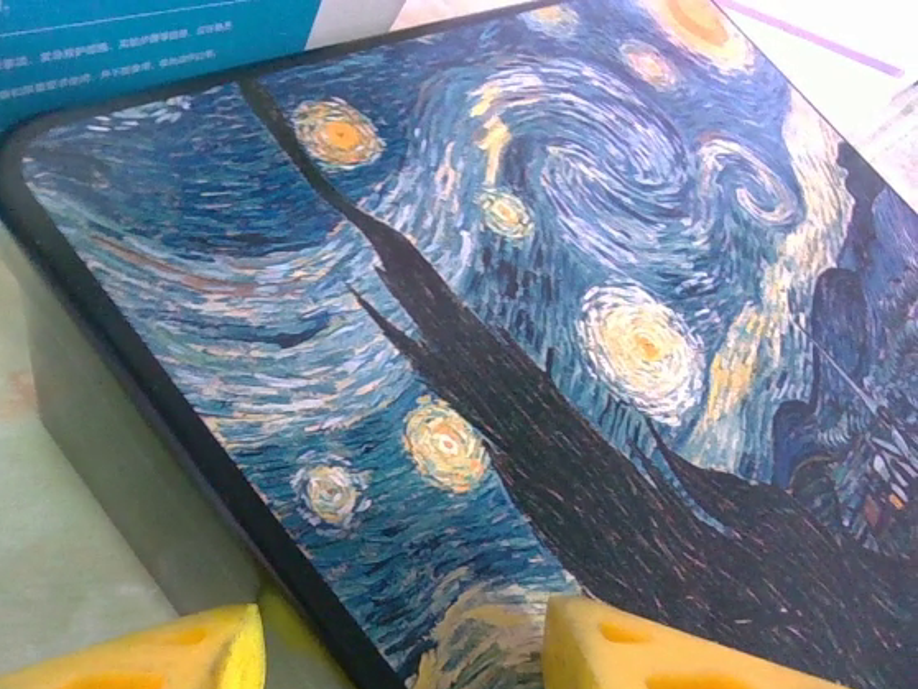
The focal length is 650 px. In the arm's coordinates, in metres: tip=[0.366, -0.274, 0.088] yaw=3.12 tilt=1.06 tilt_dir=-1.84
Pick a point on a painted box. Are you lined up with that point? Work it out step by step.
Painted box: at (523, 329)
Where the gripper would land if lowered straight down: (399, 596)
Offset right in the image ≈ 0.020 m
Offset up in the image ≈ 0.046 m
Image right, in the arm's axes = (cos(yaw), sin(yaw)) = (cos(3.12), sin(3.12)) = (-1.000, 0.022)
Image up, in the arm's axes = (-sin(yaw), cos(yaw)) = (-0.022, -1.000)
Move = offset right * image right + offset up * image up = 0.020 * (-1.000, 0.022) + 0.046 * (-0.022, -1.000) = (-0.021, -0.046) m
Target = tip + move = (0.366, -0.274) + (-0.021, -0.046) = (0.345, -0.320) m
Distance to move = sqrt((-0.021)^2 + (-0.046)^2) = 0.051 m
Lined up (within 0.02 m)? 0.051 >= 0.02, so no
